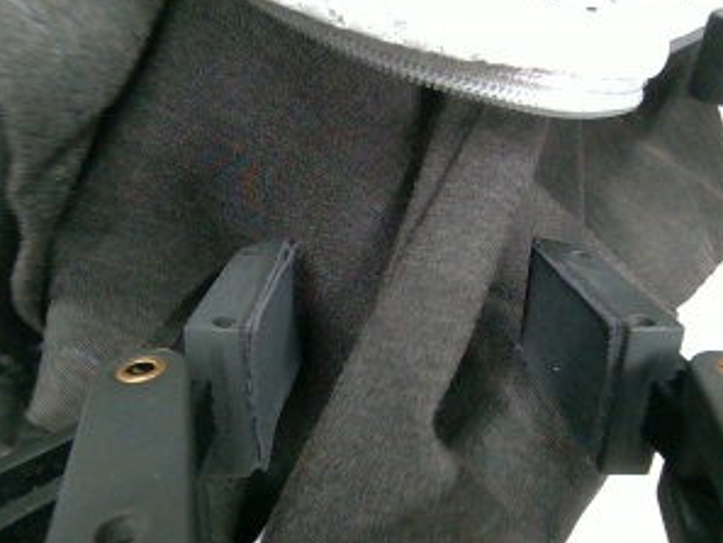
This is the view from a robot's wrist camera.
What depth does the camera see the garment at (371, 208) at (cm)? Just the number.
10
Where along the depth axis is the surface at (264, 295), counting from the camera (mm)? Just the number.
82
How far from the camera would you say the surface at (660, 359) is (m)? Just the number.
0.07
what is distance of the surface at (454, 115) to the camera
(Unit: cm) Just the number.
10
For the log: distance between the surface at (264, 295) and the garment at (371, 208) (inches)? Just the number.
1
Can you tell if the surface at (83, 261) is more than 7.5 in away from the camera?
no
